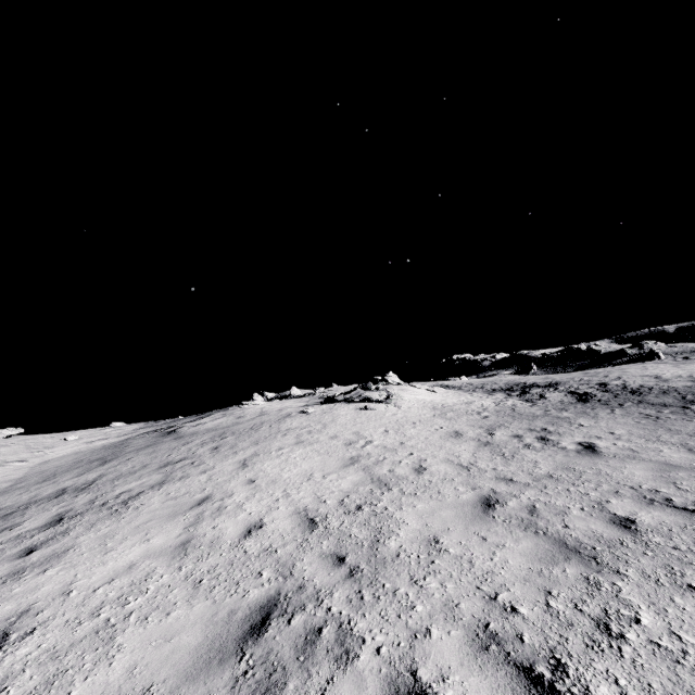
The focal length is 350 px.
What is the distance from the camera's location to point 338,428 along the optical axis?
1321 cm

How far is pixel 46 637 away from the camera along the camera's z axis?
162 inches

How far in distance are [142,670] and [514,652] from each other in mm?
3599

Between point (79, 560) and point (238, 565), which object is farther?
point (79, 560)

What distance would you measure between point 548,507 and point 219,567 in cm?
533

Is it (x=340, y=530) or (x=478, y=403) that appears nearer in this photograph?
(x=340, y=530)

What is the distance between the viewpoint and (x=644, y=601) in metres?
3.52

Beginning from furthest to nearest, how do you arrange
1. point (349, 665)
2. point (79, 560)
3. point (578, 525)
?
point (79, 560) → point (578, 525) → point (349, 665)

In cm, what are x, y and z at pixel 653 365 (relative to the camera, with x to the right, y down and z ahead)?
(1982, 116, 2253)

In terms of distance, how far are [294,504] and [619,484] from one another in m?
6.07

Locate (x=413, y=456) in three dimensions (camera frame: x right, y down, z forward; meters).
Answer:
(1.81, 3.00, 9.55)

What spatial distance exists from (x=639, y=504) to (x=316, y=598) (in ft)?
16.8

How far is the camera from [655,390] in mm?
14477

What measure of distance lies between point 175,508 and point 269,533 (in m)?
2.72

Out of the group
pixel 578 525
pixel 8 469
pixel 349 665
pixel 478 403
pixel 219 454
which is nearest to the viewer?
pixel 349 665

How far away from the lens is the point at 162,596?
15.3 ft

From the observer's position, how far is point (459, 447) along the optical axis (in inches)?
398

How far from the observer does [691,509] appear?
200 inches

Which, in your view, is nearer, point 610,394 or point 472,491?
point 472,491

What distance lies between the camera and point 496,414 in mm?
14820

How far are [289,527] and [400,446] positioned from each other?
5152mm

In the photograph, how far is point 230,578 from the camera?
192 inches

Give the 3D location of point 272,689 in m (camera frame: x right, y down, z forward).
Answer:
(-0.67, 3.05, 3.10)
